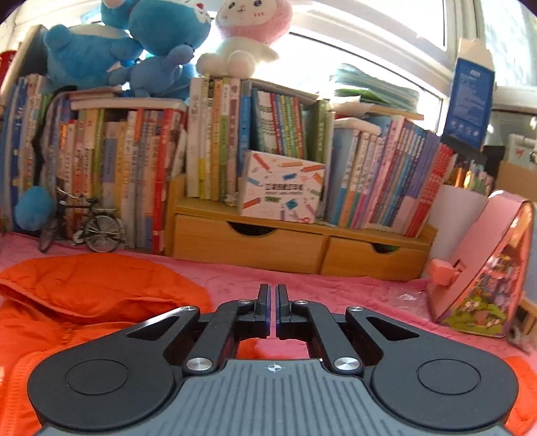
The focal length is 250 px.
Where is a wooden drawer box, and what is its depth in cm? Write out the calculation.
Pixel: (202, 239)
Edges: (175, 236), (320, 256)
Size in the image = √((320 − 175)² + (256 − 236)²) = 146 px
True size ≈ 22.8 cm
Depth = focal length × true size ÷ size in the image = 250 × 22.8 ÷ 146 = 39.0 cm
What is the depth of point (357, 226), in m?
0.407
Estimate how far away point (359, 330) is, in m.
0.075
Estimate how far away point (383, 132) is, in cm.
36.6
